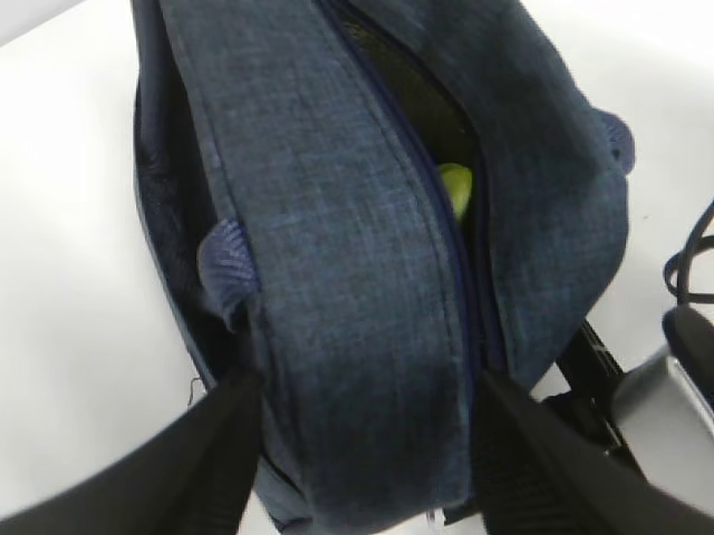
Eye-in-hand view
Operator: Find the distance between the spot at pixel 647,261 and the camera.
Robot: 0.348 meters
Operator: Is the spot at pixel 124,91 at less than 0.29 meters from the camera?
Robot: no
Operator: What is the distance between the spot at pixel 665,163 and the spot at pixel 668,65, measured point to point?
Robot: 0.098 meters
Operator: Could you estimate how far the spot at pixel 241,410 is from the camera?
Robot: 0.098 meters
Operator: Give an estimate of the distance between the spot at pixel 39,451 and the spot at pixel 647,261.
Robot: 0.367 meters
